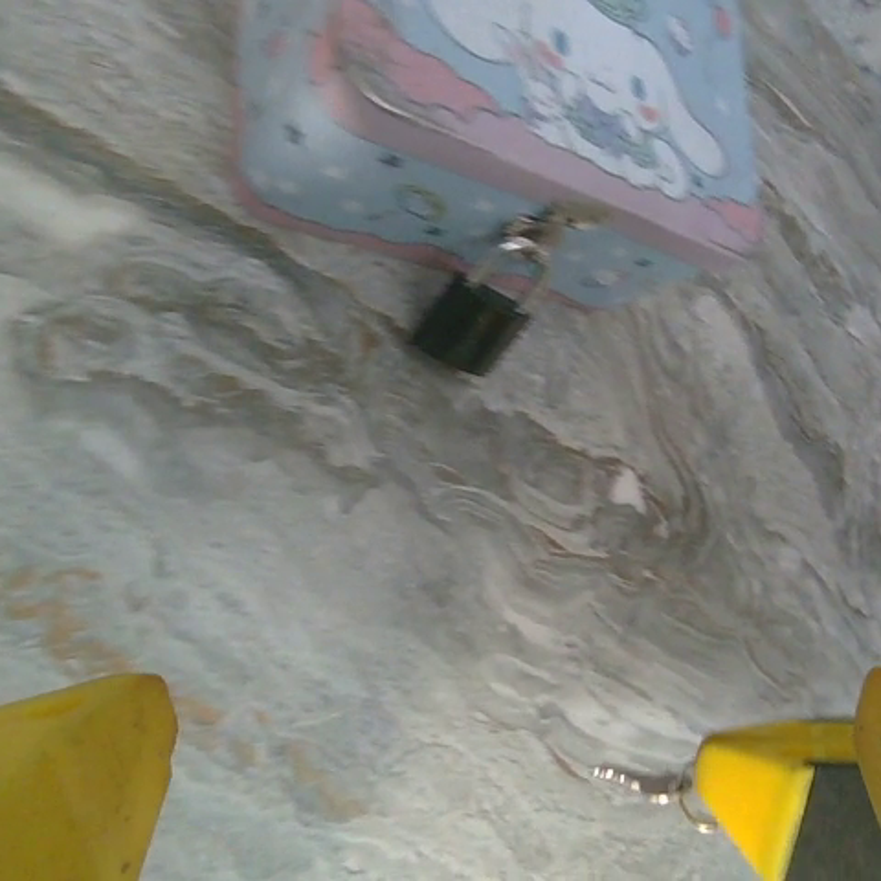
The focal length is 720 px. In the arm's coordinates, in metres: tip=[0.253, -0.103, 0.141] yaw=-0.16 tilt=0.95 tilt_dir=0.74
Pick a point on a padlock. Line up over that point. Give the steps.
Padlock: pixel (474, 322)
Where the gripper would land: (191, 667)
Offset right in the image ≈ 0.073 m
Offset up in the image ≈ 0.109 m
Image right, in the arm's axes = (cos(yaw), sin(yaw)) = (cos(-0.16), sin(-0.16)) = (0.987, -0.159)
Image up, in the arm's axes = (-sin(yaw), cos(yaw)) = (0.159, 0.987)
Move = offset right * image right + offset up * image up = 0.073 * (0.987, -0.159) + 0.109 * (0.159, 0.987) = (0.089, 0.096) m
Goal = tip + move = (0.253, -0.103) + (0.089, 0.096) = (0.342, -0.007) m
Distance to move = sqrt(0.089^2 + 0.096^2) = 0.131 m
Lined up before the move (within 0.02 m)? 0.131 >= 0.02, so no
